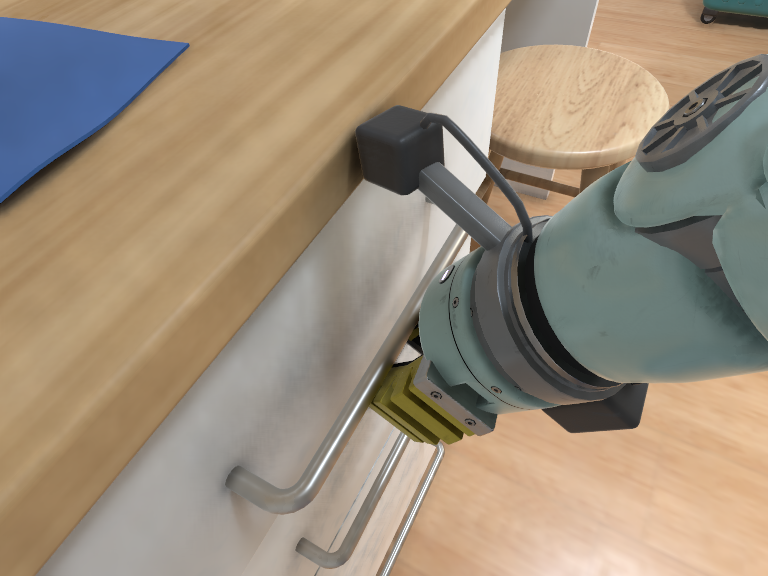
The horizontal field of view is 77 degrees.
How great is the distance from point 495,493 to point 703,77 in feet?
4.767

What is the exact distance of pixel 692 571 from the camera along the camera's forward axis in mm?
706

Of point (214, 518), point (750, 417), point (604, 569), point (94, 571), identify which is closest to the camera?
point (94, 571)

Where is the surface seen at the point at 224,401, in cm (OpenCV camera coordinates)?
(-6.1, 4.3, 18.4)

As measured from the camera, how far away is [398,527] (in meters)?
0.769

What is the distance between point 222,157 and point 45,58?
12.8cm

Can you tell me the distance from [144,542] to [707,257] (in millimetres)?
193

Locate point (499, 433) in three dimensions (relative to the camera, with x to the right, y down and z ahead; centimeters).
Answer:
(20.4, 25.7, 85.1)

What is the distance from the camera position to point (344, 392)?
0.982ft

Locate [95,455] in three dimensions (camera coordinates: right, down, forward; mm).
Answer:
(-71, 41, 118)

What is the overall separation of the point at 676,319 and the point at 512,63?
0.748m

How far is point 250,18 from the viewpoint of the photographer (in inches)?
9.37

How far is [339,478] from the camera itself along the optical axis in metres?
0.379

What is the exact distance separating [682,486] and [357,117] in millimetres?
863

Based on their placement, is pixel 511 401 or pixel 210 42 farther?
pixel 210 42

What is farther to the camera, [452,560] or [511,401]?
[452,560]

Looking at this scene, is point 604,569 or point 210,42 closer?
point 210,42

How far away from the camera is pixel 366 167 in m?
0.180

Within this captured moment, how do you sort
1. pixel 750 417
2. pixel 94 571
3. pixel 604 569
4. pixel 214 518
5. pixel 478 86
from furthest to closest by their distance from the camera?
pixel 750 417 → pixel 604 569 → pixel 478 86 → pixel 214 518 → pixel 94 571

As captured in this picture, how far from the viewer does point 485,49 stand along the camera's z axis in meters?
0.316

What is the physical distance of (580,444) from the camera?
0.830 metres

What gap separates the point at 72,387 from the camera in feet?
0.381

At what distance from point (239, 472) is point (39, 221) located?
0.123 metres
